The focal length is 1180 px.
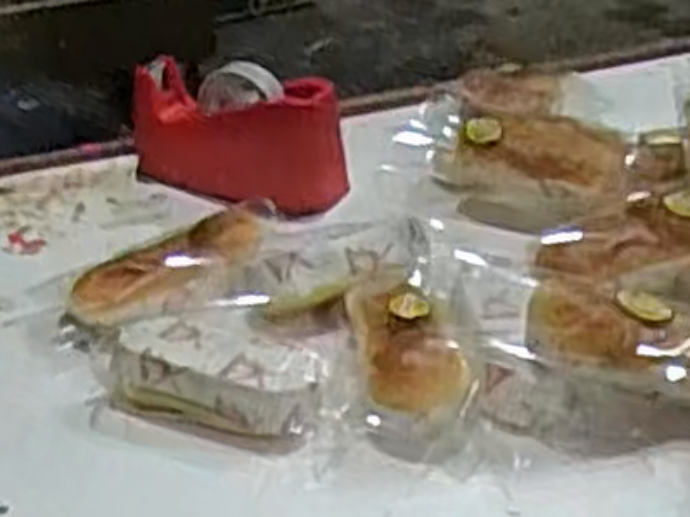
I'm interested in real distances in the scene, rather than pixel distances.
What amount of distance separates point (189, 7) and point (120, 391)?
1129mm

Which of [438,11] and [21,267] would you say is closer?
[21,267]

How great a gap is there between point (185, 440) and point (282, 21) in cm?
137.0

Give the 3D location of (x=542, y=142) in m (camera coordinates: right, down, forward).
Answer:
(0.158, -0.093, 0.953)

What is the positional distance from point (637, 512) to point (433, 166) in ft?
1.537

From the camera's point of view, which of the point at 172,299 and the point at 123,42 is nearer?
the point at 172,299

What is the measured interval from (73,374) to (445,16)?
63.99 inches

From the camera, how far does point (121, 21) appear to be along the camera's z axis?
173.1 cm

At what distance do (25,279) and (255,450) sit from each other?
30.2 centimetres

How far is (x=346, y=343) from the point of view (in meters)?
0.805

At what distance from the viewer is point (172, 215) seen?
1.065 metres

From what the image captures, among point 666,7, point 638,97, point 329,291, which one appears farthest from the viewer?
point 666,7

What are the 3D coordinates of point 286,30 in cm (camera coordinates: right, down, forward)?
(-10.0, -38.9, 200.3)

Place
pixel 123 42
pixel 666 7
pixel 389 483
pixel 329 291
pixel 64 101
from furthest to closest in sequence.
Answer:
pixel 666 7 > pixel 123 42 > pixel 64 101 > pixel 329 291 > pixel 389 483

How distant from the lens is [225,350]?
76.2cm

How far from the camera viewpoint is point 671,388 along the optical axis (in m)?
0.735

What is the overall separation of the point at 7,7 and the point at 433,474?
1.190m

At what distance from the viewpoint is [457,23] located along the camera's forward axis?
7.381 ft

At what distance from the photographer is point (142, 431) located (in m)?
0.748

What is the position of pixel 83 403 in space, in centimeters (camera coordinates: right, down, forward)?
(-17.4, 9.7, 77.7)

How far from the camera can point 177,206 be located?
1082mm

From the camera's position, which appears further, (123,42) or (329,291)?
(123,42)

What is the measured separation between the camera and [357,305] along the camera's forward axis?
0.829 metres
